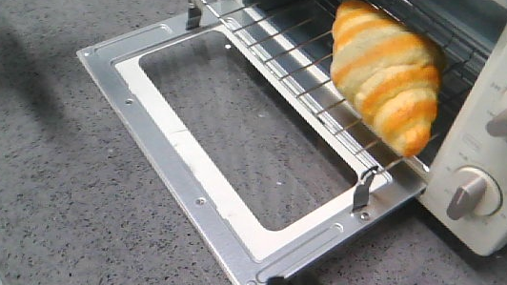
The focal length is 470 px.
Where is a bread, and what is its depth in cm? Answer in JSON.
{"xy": [385, 70], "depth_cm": 32.2}
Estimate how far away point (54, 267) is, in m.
0.34
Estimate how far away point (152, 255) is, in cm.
34.9
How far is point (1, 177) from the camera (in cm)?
37.6
